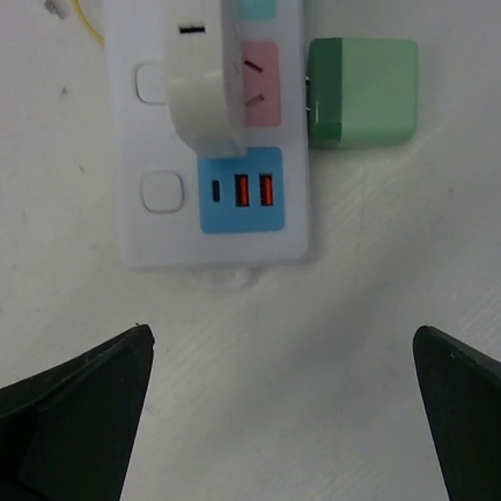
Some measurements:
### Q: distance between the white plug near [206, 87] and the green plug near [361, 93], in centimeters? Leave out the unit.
8.2

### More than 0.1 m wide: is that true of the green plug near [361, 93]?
No

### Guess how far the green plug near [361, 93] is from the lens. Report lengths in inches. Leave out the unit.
7.2

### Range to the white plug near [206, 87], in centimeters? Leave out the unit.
12.3

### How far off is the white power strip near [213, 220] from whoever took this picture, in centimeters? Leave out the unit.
17.9

